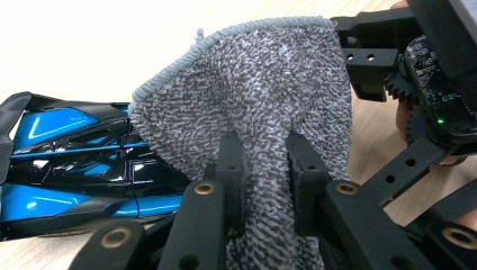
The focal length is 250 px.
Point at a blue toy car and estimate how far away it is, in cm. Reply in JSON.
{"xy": [83, 173], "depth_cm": 11.2}
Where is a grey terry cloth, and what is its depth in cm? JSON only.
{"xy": [257, 81], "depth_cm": 8.9}
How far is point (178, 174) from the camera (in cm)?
10.0
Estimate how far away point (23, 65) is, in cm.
15.8
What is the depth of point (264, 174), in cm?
7.8
